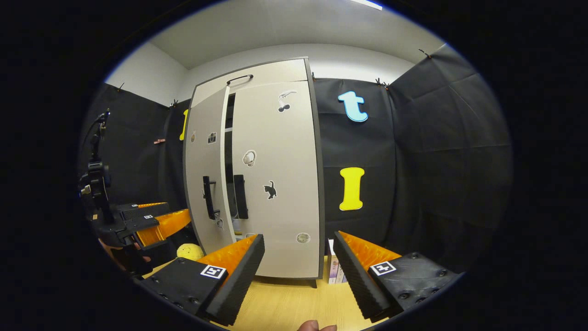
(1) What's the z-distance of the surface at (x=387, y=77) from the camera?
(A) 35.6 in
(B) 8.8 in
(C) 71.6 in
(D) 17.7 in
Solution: A
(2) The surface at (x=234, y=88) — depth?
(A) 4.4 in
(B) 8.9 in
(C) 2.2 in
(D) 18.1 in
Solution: D
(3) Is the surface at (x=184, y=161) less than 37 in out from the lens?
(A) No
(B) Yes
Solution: B
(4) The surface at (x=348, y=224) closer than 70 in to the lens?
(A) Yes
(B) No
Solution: A
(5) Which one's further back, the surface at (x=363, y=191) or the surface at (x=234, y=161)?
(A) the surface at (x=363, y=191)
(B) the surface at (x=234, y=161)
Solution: A
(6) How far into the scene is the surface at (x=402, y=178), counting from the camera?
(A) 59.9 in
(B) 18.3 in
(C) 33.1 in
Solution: C
